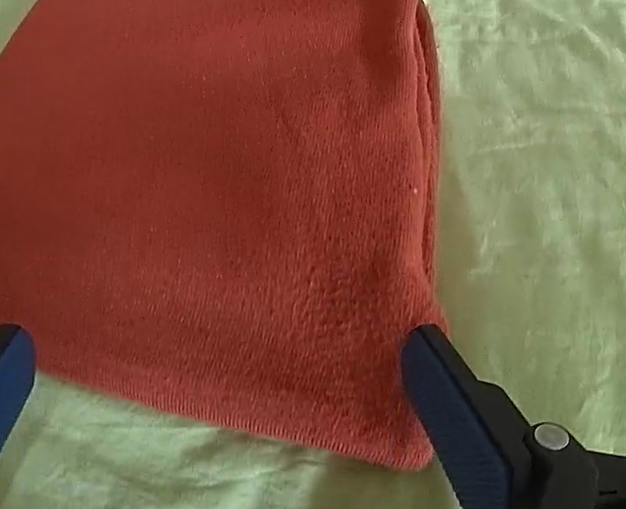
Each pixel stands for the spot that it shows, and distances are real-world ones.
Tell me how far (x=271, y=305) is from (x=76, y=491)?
10.7cm

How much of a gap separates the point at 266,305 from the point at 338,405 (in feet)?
0.137

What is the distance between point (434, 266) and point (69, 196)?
14.6 cm

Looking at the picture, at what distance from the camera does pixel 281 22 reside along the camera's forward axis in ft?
0.700

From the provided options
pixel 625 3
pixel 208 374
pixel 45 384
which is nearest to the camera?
pixel 208 374

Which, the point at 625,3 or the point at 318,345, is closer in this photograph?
the point at 318,345

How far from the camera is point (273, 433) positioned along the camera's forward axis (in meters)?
0.160

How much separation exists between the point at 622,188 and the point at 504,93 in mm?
76

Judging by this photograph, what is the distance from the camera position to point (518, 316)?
0.575 ft

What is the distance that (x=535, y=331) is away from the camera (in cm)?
17.0

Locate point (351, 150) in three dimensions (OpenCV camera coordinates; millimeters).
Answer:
(14, -37, 182)

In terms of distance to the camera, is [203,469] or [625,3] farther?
[625,3]

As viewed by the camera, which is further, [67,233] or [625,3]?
[625,3]

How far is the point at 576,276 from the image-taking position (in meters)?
0.175

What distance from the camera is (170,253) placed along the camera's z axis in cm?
17.6

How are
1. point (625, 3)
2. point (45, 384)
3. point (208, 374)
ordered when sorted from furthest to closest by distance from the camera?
point (625, 3) > point (45, 384) > point (208, 374)

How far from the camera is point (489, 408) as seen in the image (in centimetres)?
9.0

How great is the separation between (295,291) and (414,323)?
0.138ft

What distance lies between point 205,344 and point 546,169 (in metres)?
0.154

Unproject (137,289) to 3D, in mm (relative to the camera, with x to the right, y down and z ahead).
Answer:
(-62, 13, 173)

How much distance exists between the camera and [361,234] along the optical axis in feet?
0.555

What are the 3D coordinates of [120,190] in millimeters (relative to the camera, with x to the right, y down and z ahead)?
(-74, -24, 185)

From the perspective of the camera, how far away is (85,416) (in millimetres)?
184
